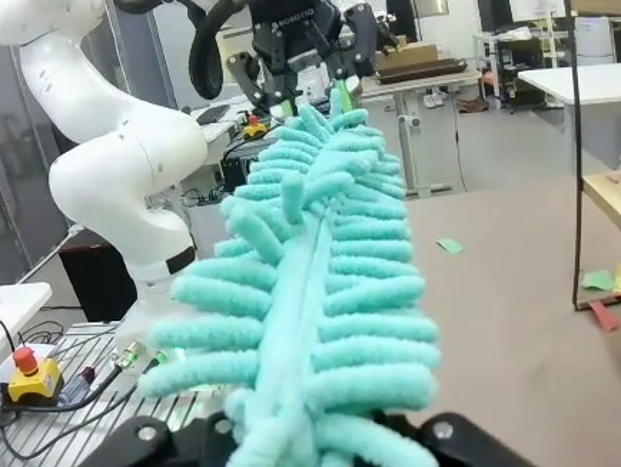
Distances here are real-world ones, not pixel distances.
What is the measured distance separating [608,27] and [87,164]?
17.126 feet

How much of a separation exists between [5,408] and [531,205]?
96.9cm

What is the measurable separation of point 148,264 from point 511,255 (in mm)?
524

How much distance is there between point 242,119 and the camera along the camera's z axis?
8.169 ft

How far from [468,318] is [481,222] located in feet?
0.841

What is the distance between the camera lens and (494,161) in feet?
11.977

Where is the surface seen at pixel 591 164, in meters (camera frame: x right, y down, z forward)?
(2.023, -0.484, 3.303)

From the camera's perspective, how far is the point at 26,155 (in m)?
3.534

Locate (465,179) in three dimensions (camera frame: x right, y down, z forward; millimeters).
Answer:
(1071, -365, 3429)

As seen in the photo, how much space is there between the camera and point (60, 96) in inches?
27.38

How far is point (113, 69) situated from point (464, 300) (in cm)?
457.8

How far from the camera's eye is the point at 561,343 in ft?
1.621

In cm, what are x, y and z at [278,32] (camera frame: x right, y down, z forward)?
(-2.7, -17.7, 42.9)

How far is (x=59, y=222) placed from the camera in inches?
152.10

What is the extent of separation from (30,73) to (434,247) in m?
0.686

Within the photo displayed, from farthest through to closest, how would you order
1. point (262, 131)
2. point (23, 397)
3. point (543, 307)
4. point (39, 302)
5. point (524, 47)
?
1. point (524, 47)
2. point (262, 131)
3. point (39, 302)
4. point (23, 397)
5. point (543, 307)

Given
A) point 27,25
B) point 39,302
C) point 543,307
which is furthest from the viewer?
point 39,302

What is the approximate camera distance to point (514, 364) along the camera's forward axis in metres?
0.486

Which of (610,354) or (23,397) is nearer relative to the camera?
(610,354)

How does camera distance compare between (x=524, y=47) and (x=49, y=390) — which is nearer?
(x=49, y=390)

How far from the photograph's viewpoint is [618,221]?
1.270ft

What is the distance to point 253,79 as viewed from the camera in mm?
439

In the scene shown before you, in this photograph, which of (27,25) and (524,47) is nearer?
(27,25)
